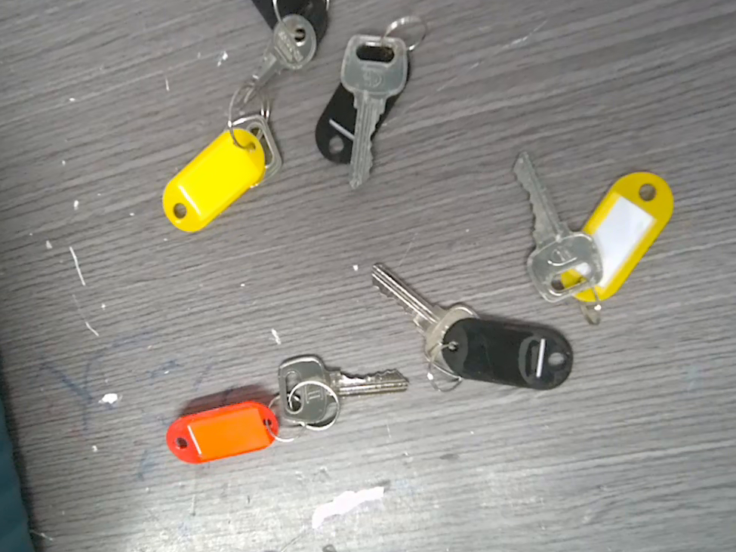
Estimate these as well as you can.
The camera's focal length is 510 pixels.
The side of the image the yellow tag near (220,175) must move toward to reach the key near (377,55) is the right.
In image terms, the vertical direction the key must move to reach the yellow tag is down.
